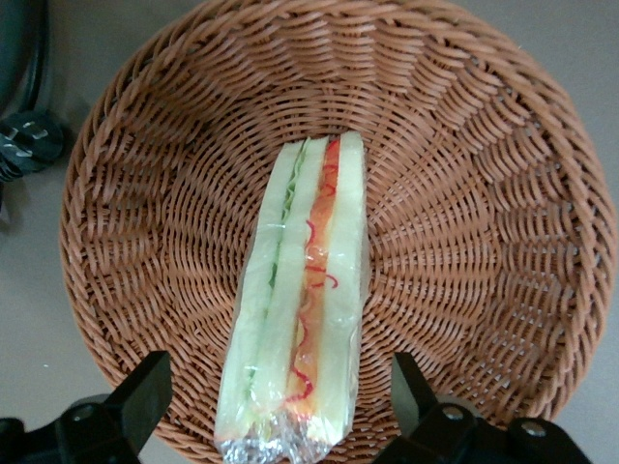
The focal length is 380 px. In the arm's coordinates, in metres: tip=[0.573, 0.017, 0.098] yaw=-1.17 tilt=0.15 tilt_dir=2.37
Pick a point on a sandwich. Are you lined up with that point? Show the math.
Sandwich: pixel (300, 310)
Where the gripper would land: (284, 357)
Gap right in the picture ≈ 0.008 m
Gap up in the picture ≈ 0.024 m
Picture right, in the arm's axes = (cos(yaw), sin(yaw)) = (cos(-1.17), sin(-1.17)) = (0.390, -0.921)
Picture up, in the arm's axes = (-sin(yaw), cos(yaw)) = (0.921, 0.390)
Move = gap right × picture right + gap up × picture up = 0.008 × (0.390, -0.921) + 0.024 × (0.921, 0.390) = (0.025, 0.002) m
Target = tip + move = (0.573, 0.017) + (0.025, 0.002) = (0.598, 0.019) m
Length of the move = √(0.025² + 0.002²) = 0.025 m
Lined up (within 0.02 m)? 0.025 ≥ 0.02, so no
